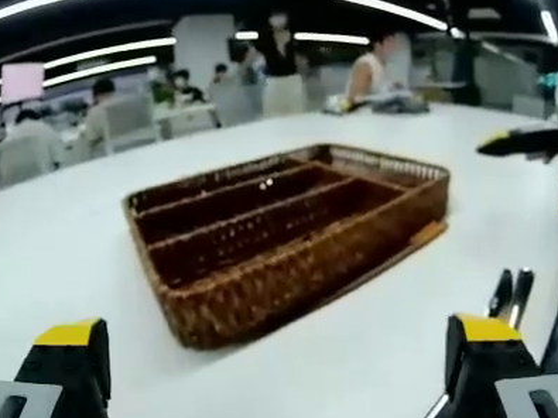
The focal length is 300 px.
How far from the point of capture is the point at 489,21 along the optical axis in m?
2.977

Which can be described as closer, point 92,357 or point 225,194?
point 92,357

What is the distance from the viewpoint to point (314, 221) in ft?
1.083

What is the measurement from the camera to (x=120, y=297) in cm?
24.6

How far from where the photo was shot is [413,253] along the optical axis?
27.6cm

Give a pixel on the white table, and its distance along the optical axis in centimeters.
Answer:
(24, 257), 30.9 centimeters

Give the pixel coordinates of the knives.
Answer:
(506, 297)

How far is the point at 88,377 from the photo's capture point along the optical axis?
0.212 ft

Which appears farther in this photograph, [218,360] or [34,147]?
[34,147]

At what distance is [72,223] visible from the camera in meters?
0.409

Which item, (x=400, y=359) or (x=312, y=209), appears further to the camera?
(x=312, y=209)

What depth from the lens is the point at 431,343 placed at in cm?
17.5

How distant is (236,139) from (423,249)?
720 mm

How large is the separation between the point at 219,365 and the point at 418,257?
20.6 cm

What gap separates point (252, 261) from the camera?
28.6 cm

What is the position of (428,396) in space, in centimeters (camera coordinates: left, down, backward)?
(-9.1, 11.3, -13.7)

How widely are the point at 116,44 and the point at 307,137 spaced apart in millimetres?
4065

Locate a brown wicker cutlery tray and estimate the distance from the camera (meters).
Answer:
[208,324], 0.185 meters

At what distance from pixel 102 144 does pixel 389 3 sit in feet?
13.629

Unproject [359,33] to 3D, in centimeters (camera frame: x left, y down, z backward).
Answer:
(-123.3, -257.6, -376.2)
